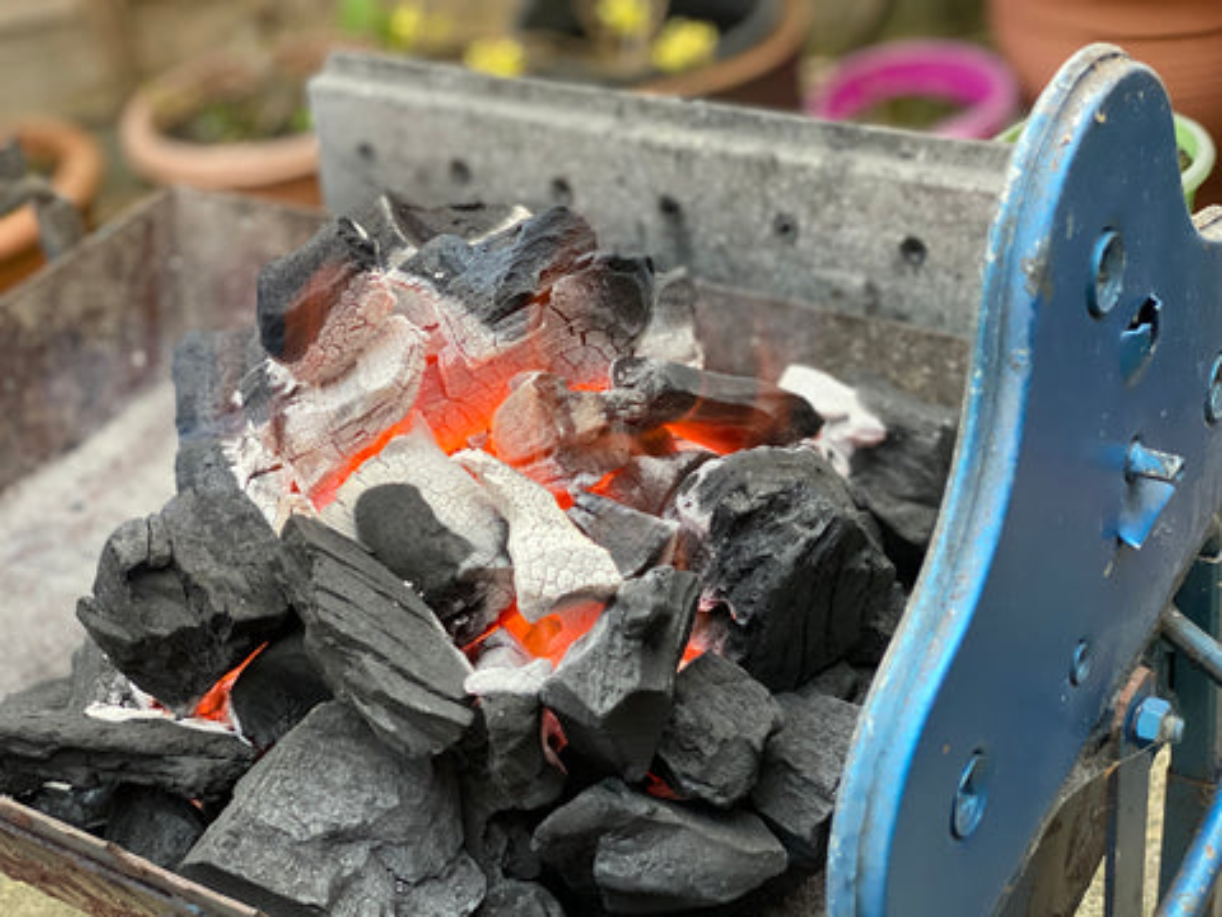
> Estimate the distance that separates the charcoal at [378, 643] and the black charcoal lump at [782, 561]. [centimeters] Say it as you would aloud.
fifteen centimetres
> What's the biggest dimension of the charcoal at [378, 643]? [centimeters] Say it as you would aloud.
ten centimetres
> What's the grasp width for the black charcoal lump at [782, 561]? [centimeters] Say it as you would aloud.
seven centimetres
